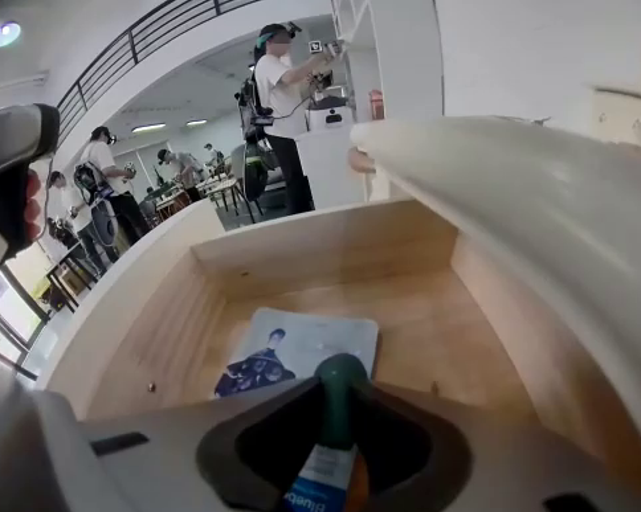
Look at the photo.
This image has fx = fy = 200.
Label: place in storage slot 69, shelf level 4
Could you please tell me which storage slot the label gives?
Storage slot 69
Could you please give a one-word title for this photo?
Drawer
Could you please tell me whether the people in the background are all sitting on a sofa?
No, the people in the background are not sitting on a sofa.
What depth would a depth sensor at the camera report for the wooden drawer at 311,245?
17.6 centimeters
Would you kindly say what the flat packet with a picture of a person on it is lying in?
The flat packet is lying in the open wooden drawer.
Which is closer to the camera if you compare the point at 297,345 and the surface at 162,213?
The point at 297,345
